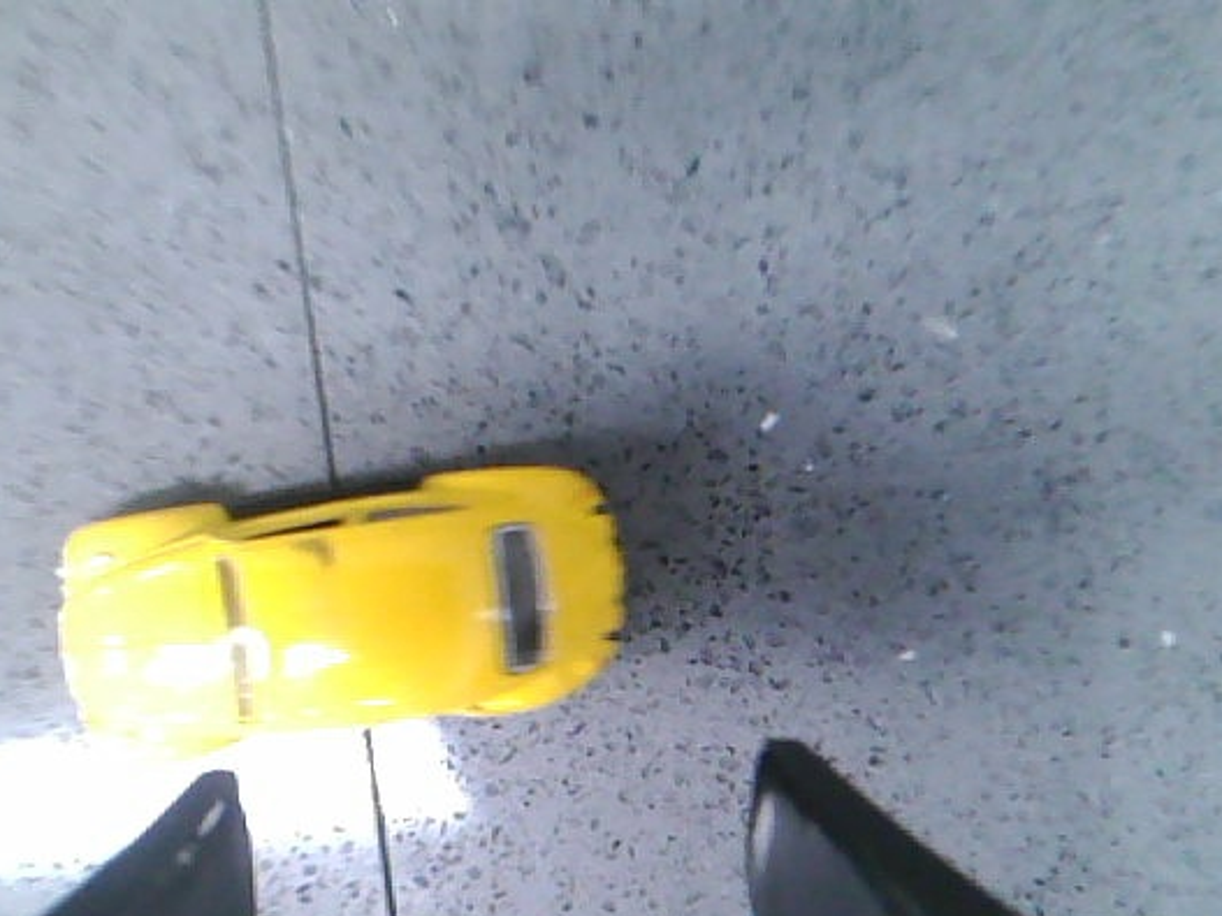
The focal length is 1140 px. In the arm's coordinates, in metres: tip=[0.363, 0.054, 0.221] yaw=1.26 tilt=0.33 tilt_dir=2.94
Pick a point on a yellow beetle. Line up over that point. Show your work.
Yellow beetle: pixel (464, 592)
Going straight down, the gripper lands at: (533, 694)
Error right in the picture ≈ -0.011 m
Error up in the picture ≈ 0.018 m
Picture right, in the arm's axes = (cos(yaw), sin(yaw)) = (cos(1.26), sin(1.26)) = (0.306, 0.952)
Picture up, in the arm's axes = (-sin(yaw), cos(yaw)) = (-0.952, 0.306)
Move = error right × picture right + error up × picture up = -0.011 × (0.306, 0.952) + 0.018 × (-0.952, 0.306) = (-0.021, -0.005) m
Target = tip + move = (0.363, 0.054) + (-0.021, -0.005) = (0.342, 0.049) m
Length of the move = √((-0.021)² + (-0.005)²) = 0.022 m
Already lined up (within 0.02 m)? 0.022 ≥ 0.02, so no
